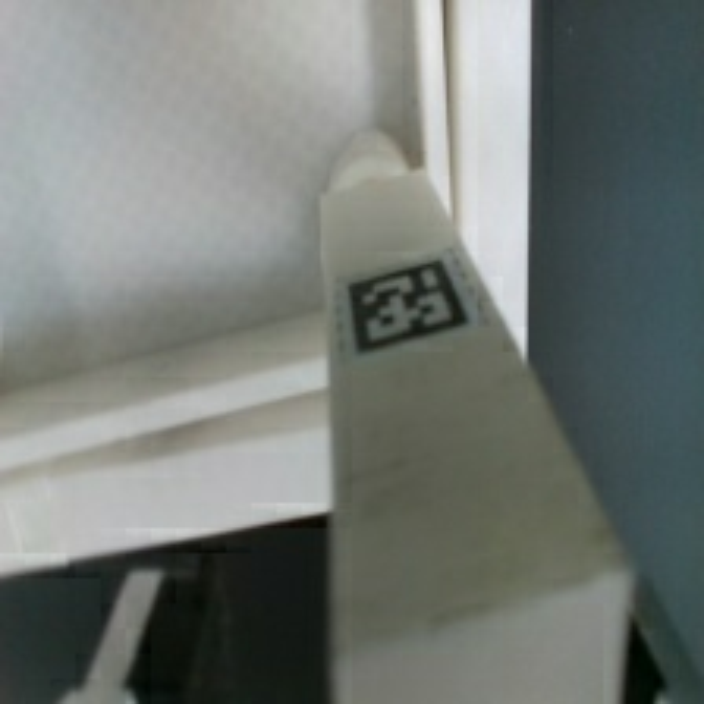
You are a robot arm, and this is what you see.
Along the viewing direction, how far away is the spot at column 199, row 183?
The spot at column 199, row 183 sits 18.0 centimetres from the camera.
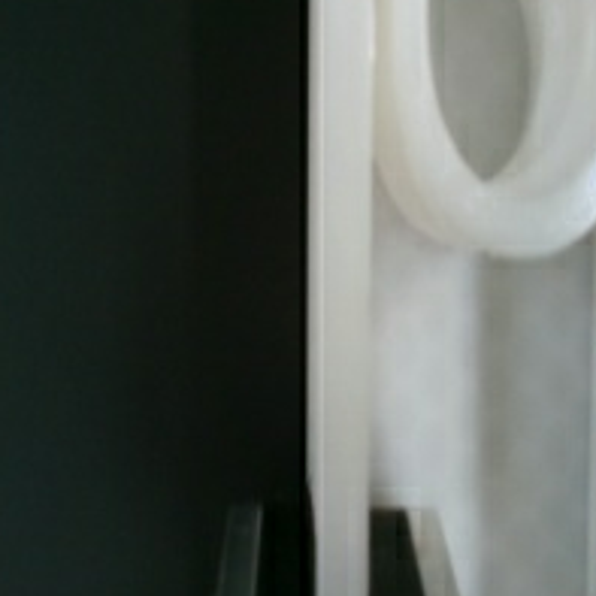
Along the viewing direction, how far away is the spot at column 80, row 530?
The spot at column 80, row 530 sits 11.1 centimetres from the camera.
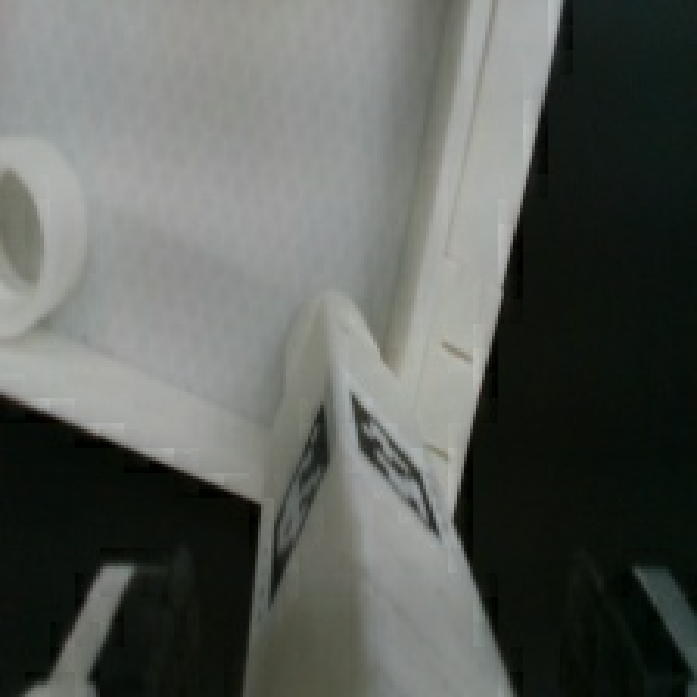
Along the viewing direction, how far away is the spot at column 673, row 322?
The spot at column 673, row 322 sits 20.4 centimetres from the camera.
